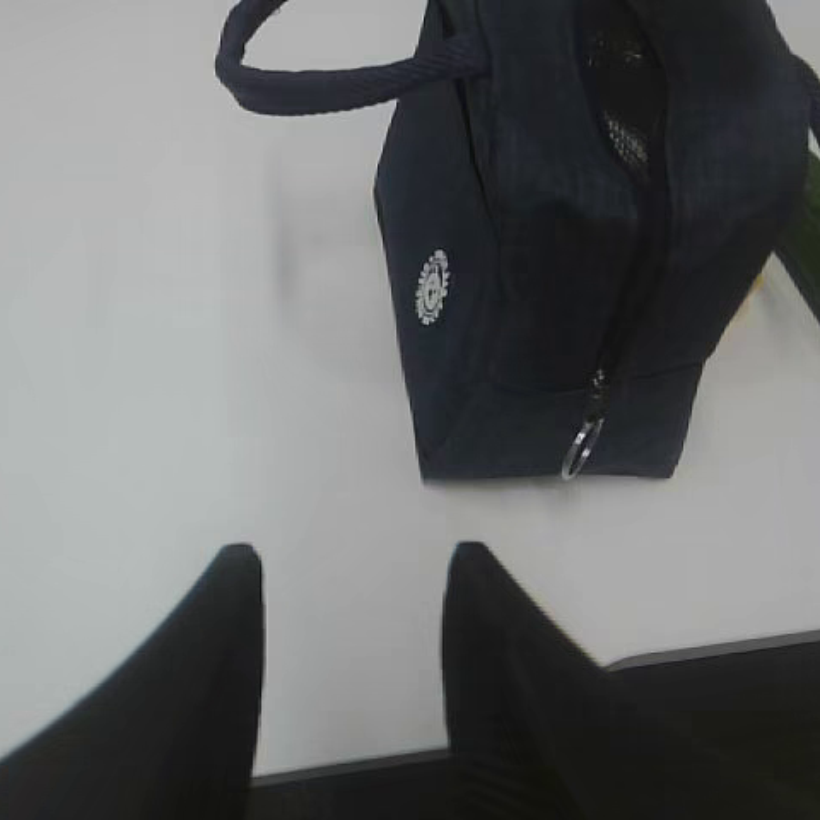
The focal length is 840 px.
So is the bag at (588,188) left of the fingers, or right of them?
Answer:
Hmm, right.
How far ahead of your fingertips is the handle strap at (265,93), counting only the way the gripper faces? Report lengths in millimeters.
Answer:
Around 249 mm to go.
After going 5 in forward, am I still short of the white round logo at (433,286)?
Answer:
Yes
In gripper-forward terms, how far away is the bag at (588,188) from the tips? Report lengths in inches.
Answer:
Approximately 7.4 in.
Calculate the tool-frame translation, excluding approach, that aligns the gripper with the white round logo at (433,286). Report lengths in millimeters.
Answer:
It's 41 mm to the right and 26 mm down.
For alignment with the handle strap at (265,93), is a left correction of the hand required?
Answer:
Yes
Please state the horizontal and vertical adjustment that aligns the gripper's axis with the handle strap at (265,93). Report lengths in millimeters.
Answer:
The in-plane displacement from the gripper axis to the handle strap at (265,93) amounts to 32 mm to the left and 60 mm up.
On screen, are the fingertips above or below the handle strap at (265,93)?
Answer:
In the 2D image, the fingertips are below the handle strap at (265,93).
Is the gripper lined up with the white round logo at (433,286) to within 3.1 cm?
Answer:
No
